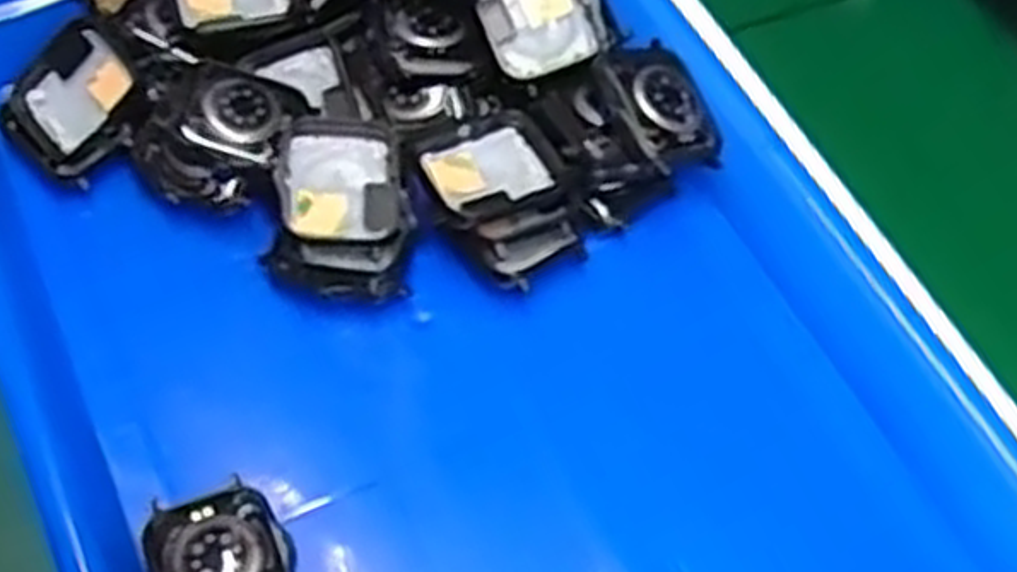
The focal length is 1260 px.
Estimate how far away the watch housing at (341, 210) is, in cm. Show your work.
Edge pixels: (343, 121), (343, 300)
True size: about 5.6 cm
Size in the image = 300 - 121 = 179 px
Depth = focal length * true size / size in the image = 1260 * 5.6 / 179 = 39.4 cm
